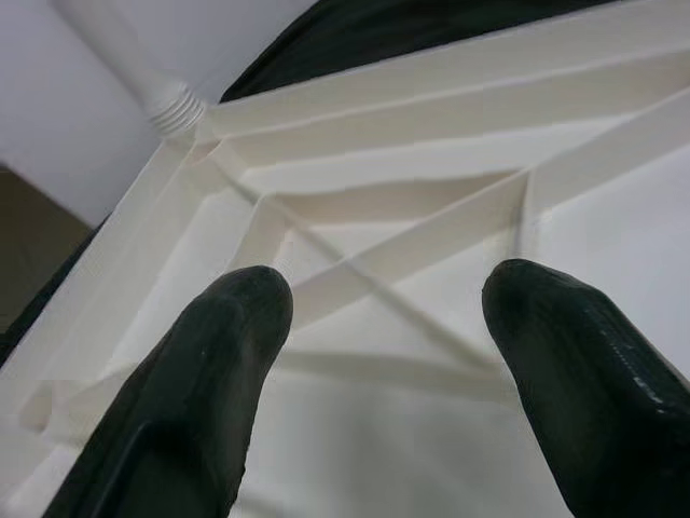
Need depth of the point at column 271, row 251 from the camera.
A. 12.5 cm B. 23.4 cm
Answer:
B
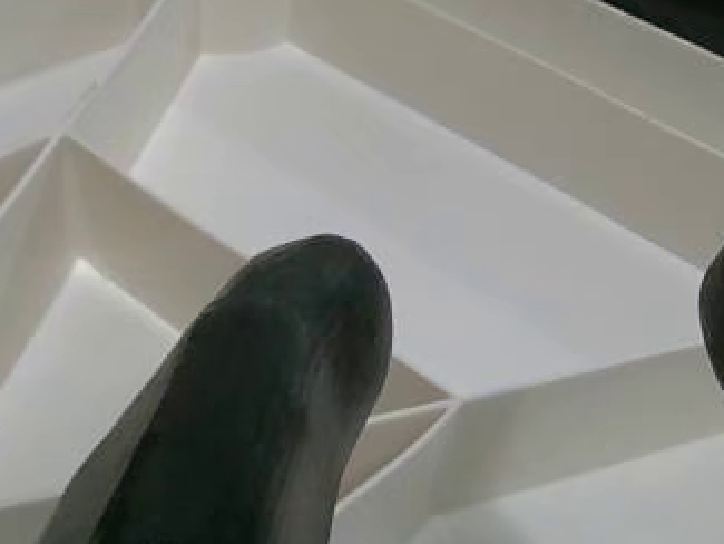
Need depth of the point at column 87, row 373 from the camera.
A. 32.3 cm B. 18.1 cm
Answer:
B
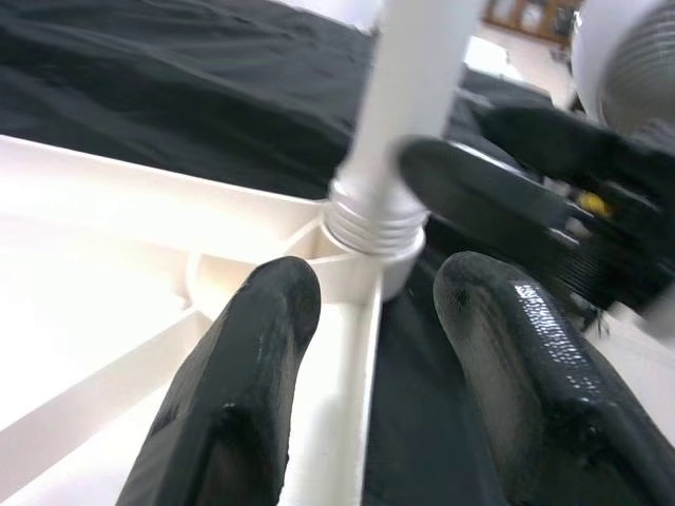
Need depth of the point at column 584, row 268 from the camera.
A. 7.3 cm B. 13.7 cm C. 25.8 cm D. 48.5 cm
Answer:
B
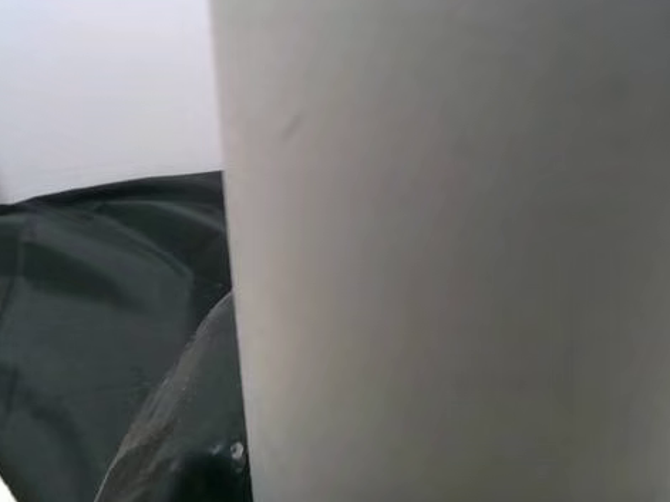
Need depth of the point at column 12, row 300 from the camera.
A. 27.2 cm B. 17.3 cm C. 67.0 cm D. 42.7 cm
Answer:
D
